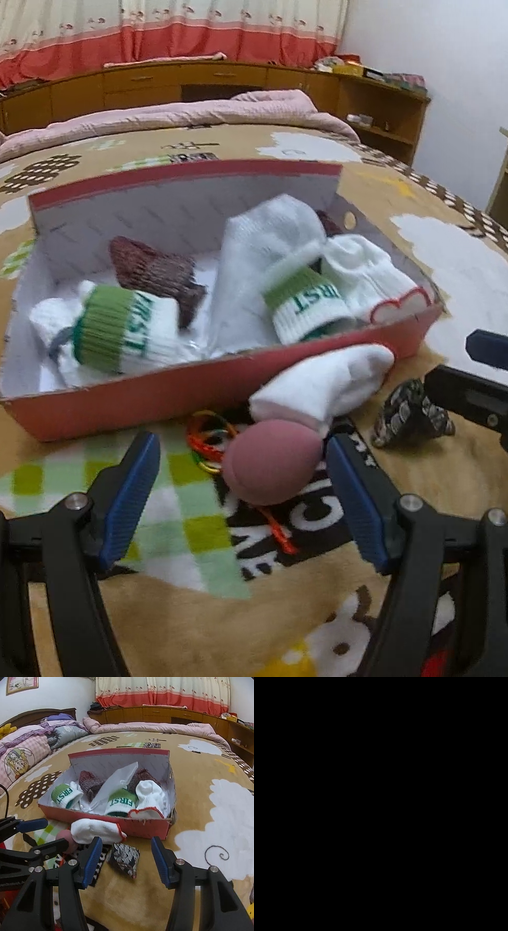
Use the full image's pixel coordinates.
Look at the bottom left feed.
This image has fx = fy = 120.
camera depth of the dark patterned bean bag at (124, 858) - 0.133 m
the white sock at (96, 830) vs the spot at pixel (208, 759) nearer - The white sock at (96, 830)
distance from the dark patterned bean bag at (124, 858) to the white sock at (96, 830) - 0.053 m
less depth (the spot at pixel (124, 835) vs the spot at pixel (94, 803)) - The spot at pixel (124, 835)
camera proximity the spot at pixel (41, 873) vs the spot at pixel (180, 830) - The spot at pixel (41, 873)
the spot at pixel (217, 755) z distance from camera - 0.459 m
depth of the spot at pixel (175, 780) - 0.302 m
